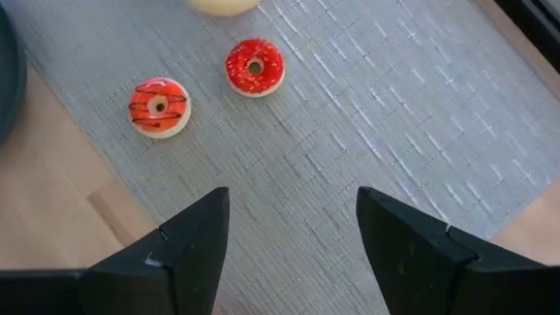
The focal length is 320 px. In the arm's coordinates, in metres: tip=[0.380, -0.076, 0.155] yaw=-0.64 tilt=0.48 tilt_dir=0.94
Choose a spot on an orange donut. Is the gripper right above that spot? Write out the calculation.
Orange donut: at (159, 107)
Spot straight below the gripper: (285, 198)
Offset right in the picture ≈ -0.107 m
Offset up in the picture ≈ 0.077 m
Picture right, in the arm's axes = (cos(yaw), sin(yaw)) = (cos(-0.64), sin(-0.64)) = (0.802, -0.597)
Picture up, in the arm's axes = (-sin(yaw), cos(yaw)) = (0.597, 0.802)
Move = offset right * picture right + offset up * picture up = -0.107 * (0.802, -0.597) + 0.077 * (0.597, 0.802) = (-0.040, 0.126) m
New position = tip + move = (0.380, -0.076) + (-0.040, 0.126) = (0.340, 0.050) m
Length of the move = sqrt((-0.040)^2 + 0.126^2) = 0.132 m
Lined up (within 0.02 m)? 0.132 >= 0.02, so no
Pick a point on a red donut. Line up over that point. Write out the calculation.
Red donut: at (254, 63)
Spot straight below the gripper: (285, 198)
Offset right in the picture ≈ -0.027 m
Offset up in the picture ≈ 0.116 m
Picture right, in the arm's axes = (cos(yaw), sin(yaw)) = (cos(-0.64), sin(-0.64)) = (0.802, -0.597)
Picture up, in the arm's axes = (-sin(yaw), cos(yaw)) = (0.597, 0.802)
Move = offset right * picture right + offset up * picture up = -0.027 * (0.802, -0.597) + 0.116 * (0.597, 0.802) = (0.048, 0.109) m
New position = tip + move = (0.380, -0.076) + (0.048, 0.109) = (0.428, 0.033) m
Length of the move = sqrt(0.048^2 + 0.109^2) = 0.119 m
Lined up already (within 0.02 m)? 0.119 >= 0.02, so no
